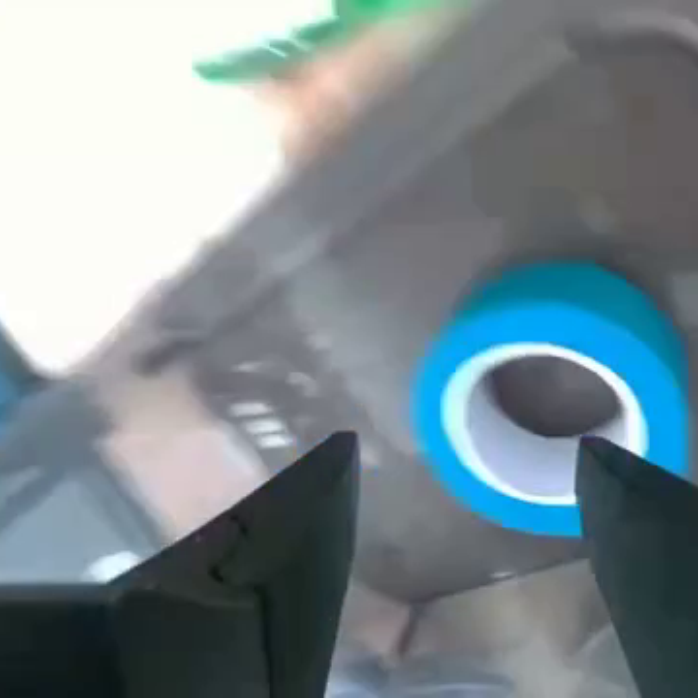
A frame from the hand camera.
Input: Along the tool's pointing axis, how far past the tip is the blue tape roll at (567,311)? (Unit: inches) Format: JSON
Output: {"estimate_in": 1.1}
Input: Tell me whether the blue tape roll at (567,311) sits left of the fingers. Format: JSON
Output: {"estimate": false}
